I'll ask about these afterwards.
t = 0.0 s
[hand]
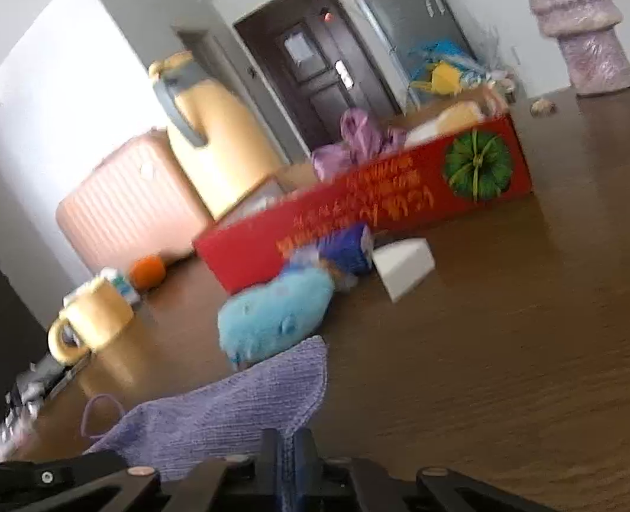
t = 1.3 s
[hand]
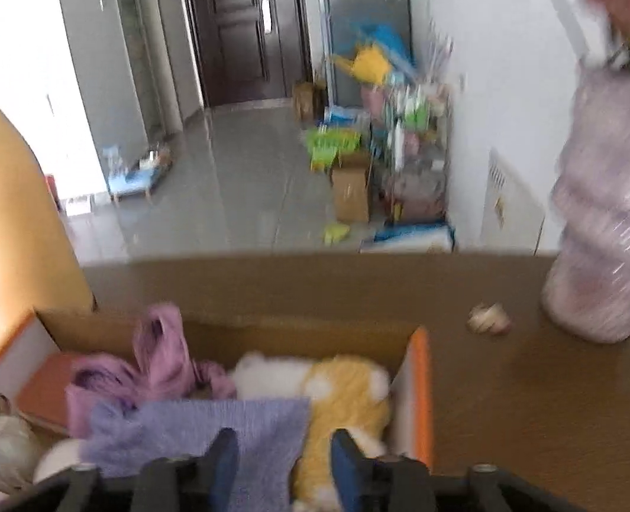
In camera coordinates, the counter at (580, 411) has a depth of one foot.
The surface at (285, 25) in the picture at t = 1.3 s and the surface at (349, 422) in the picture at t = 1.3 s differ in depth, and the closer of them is the surface at (349, 422) in the picture at t = 1.3 s.
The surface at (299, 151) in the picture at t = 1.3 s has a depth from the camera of ten feet.
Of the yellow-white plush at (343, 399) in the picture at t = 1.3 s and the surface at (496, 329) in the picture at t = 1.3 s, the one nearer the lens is the yellow-white plush at (343, 399) in the picture at t = 1.3 s.
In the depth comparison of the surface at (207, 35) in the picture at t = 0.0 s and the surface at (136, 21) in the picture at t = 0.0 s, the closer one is the surface at (136, 21) in the picture at t = 0.0 s.
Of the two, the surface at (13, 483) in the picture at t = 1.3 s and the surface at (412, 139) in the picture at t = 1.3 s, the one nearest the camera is the surface at (13, 483) in the picture at t = 1.3 s.
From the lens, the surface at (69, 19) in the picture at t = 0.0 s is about eight feet away.
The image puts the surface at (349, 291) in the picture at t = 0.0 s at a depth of one foot.
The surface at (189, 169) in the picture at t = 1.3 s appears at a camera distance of ten feet.
